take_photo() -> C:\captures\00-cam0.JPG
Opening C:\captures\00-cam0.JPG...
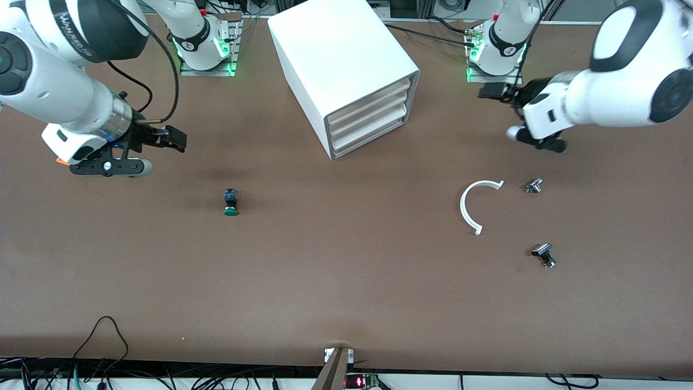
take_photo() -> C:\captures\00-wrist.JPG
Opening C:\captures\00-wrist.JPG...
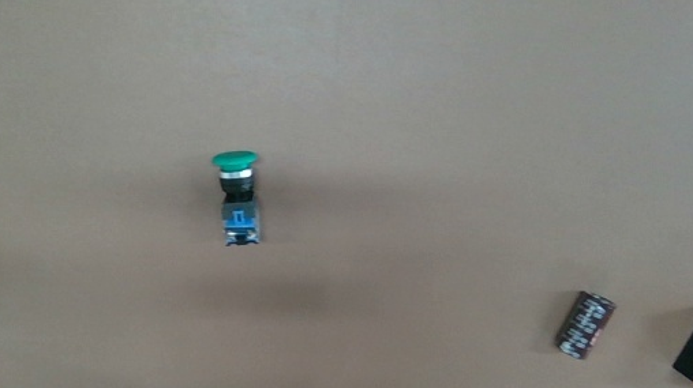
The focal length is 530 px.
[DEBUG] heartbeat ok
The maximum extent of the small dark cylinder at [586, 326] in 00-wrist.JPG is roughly 64 mm.
